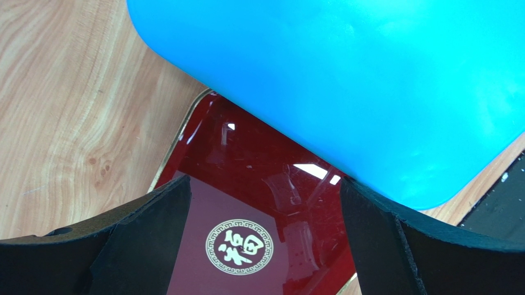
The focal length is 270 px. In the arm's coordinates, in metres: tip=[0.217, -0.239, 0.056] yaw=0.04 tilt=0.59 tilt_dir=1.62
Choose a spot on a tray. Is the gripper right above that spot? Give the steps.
Tray: at (247, 154)
Spot straight below the gripper: (265, 158)
Error right in the image ≈ -0.014 m
Error up in the image ≈ 0.004 m
Image right, in the arm's axes = (cos(yaw), sin(yaw)) = (cos(0.04), sin(0.04)) = (0.999, 0.040)
Image up, in the arm's axes = (-sin(yaw), cos(yaw)) = (-0.040, 0.999)
Move = error right × image right + error up × image up = -0.014 × (0.999, 0.040) + 0.004 × (-0.040, 0.999) = (-0.014, 0.003) m
Target = tip + move = (0.217, -0.239) + (-0.014, 0.003) = (0.203, -0.236) m
Distance to move = √((-0.014)² + 0.003²) = 0.014 m
Lined up (within 0.02 m)? 0.014 < 0.02, so yes
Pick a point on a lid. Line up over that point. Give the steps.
Lid: at (345, 80)
Spot straight below the gripper: (265, 158)
Error right in the image ≈ 0.031 m
Error up in the image ≈ 0.058 m
Image right, in the arm's axes = (cos(yaw), sin(yaw)) = (cos(0.04), sin(0.04)) = (0.999, 0.040)
Image up, in the arm's axes = (-sin(yaw), cos(yaw)) = (-0.040, 0.999)
Move = error right × image right + error up × image up = 0.031 × (0.999, 0.040) + 0.058 × (-0.040, 0.999) = (0.029, 0.059) m
Target = tip + move = (0.217, -0.239) + (0.029, 0.059) = (0.246, -0.180) m
Distance to move = √(0.029² + 0.059²) = 0.066 m
Lined up to begin with (within 0.02 m)? 0.066 ≥ 0.02, so no
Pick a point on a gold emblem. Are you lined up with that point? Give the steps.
Gold emblem: at (239, 247)
Spot straight below the gripper: (265, 158)
Error right in the image ≈ -0.021 m
Error up in the image ≈ -0.077 m
Image right, in the arm's axes = (cos(yaw), sin(yaw)) = (cos(0.04), sin(0.04)) = (0.999, 0.040)
Image up, in the arm's axes = (-sin(yaw), cos(yaw)) = (-0.040, 0.999)
Move = error right × image right + error up × image up = -0.021 × (0.999, 0.040) + (-0.077) × (-0.040, 0.999) = (-0.018, -0.078) m
Target = tip + move = (0.217, -0.239) + (-0.018, -0.078) = (0.199, -0.317) m
Distance to move = √((-0.018)² + (-0.078)²) = 0.080 m
Lined up (within 0.02 m)? 0.080 ≥ 0.02, so no
